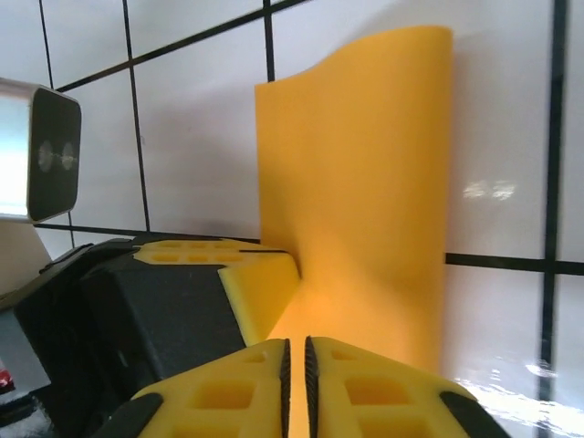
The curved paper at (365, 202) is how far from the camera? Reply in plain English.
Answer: The curved paper at (365, 202) is at a depth of 5.0 inches.
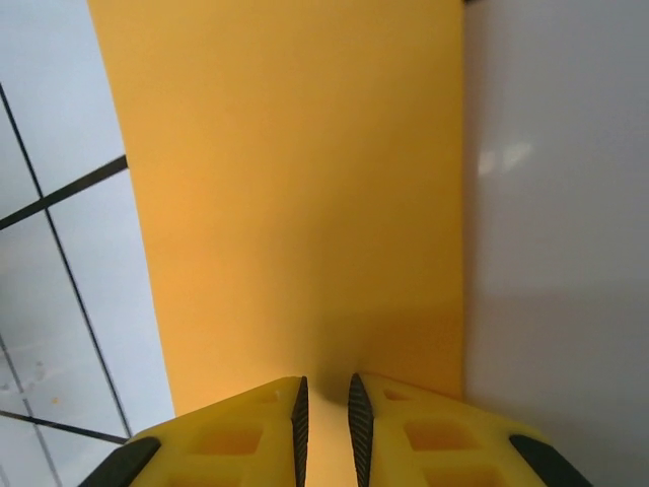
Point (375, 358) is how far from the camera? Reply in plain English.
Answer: Point (375, 358) is at a depth of 3.4 inches.
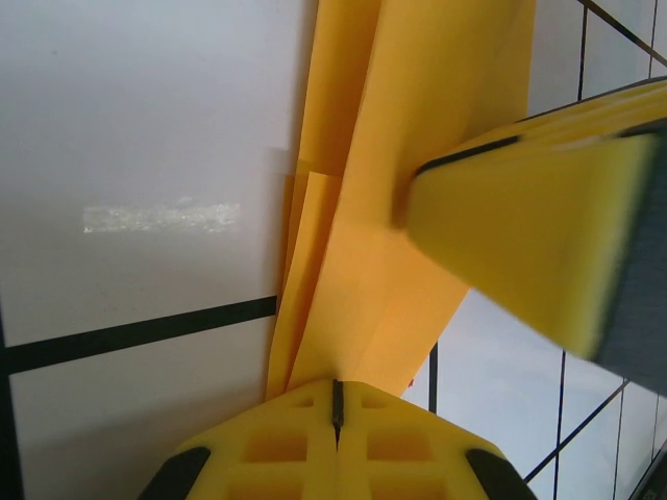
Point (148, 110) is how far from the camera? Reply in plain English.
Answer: Point (148, 110) is at a depth of 2.6 inches.
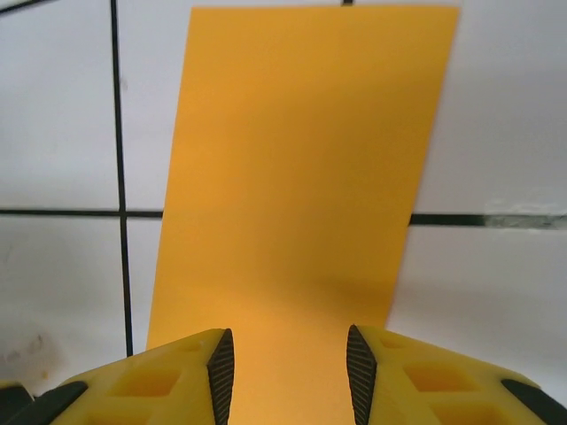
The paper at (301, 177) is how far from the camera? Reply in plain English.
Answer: The paper at (301, 177) is at a depth of 4.8 inches.
